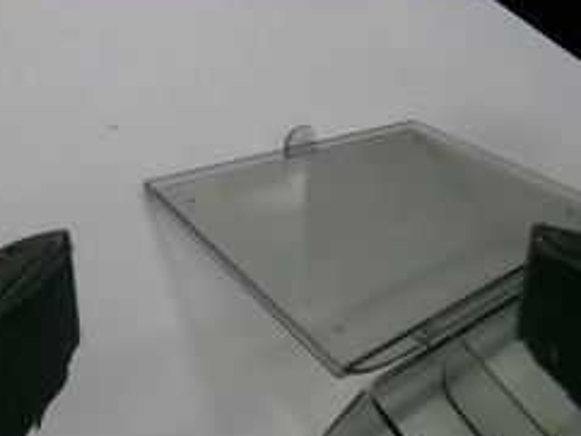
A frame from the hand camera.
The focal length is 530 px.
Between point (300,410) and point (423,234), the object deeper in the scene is point (423,234).
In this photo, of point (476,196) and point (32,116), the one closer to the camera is point (32,116).
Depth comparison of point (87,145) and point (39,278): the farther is point (87,145).
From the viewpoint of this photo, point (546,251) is 9.0 cm away.
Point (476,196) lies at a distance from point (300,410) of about 17.8 cm.
